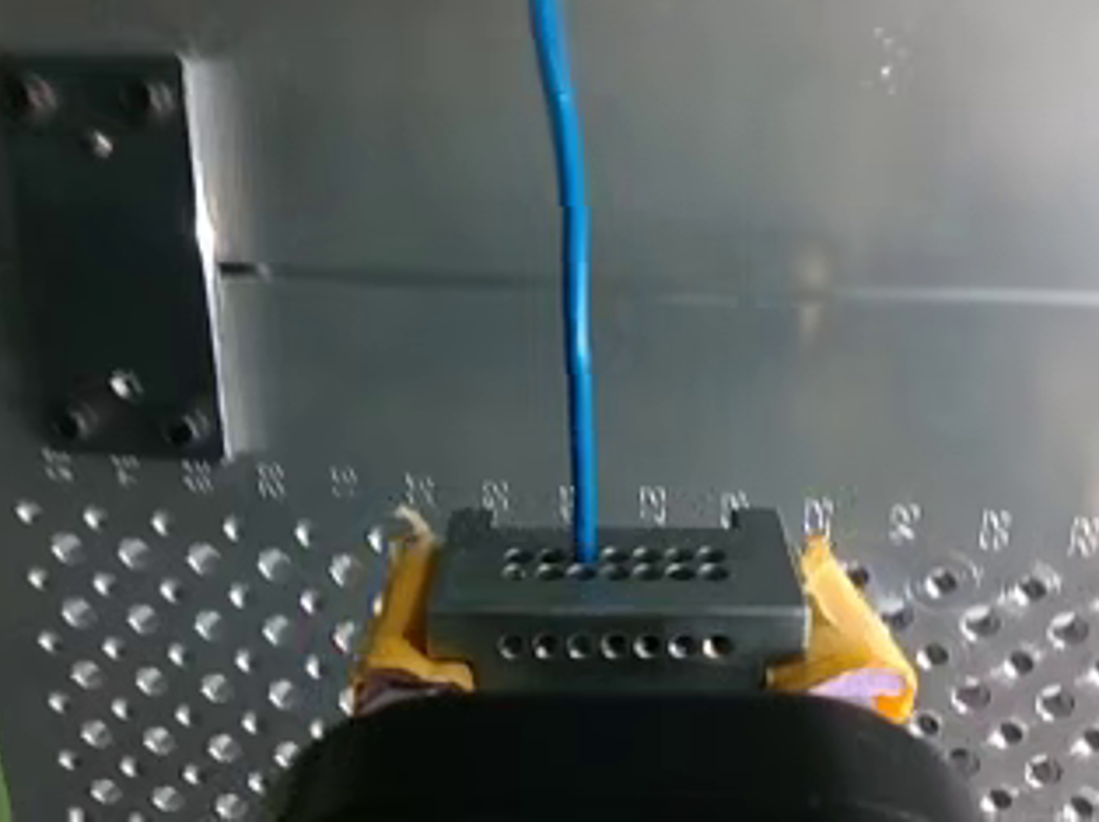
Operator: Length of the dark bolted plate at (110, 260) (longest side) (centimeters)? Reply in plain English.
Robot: About 9.5 centimeters.
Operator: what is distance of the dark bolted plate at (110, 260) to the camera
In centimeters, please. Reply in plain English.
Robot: 25.7 centimeters.
